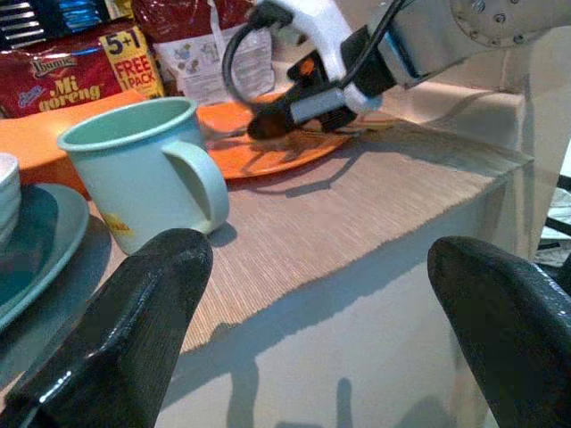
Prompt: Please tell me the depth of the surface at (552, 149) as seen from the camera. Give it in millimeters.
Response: It's 319 mm away.

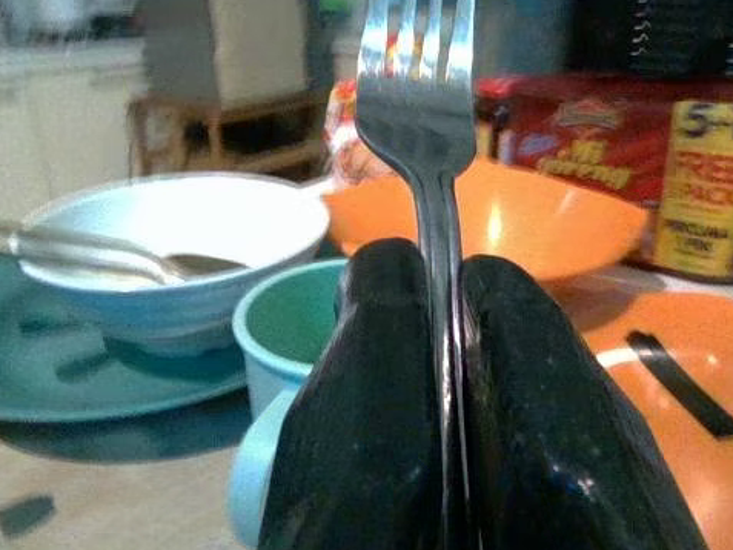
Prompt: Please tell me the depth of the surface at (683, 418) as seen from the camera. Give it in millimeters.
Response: It's 282 mm away.

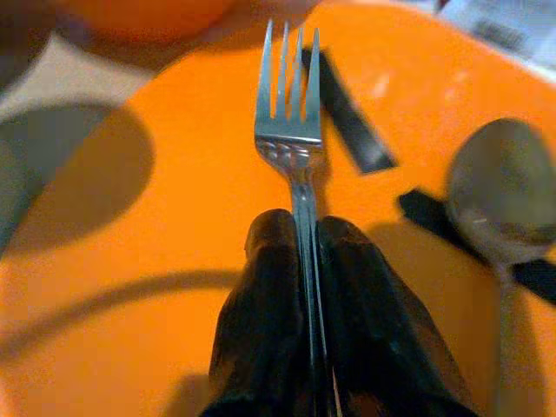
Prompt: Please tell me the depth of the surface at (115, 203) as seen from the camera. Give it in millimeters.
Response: It's 115 mm away.

